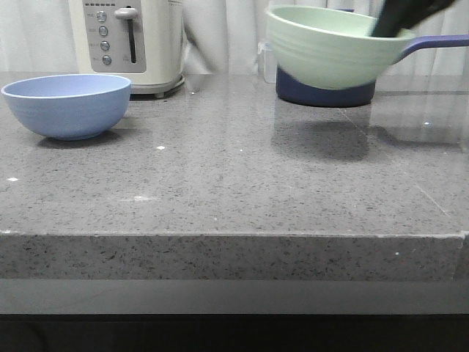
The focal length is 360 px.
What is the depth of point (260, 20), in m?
0.834
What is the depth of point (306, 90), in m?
0.542
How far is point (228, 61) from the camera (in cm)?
83.5
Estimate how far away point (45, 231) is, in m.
0.244
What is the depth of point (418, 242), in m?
0.244
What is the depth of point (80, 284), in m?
0.283
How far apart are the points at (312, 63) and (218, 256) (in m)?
0.185
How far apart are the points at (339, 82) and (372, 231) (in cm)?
14.0
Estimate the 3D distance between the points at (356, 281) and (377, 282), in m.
0.016
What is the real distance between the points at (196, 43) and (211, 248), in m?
0.711
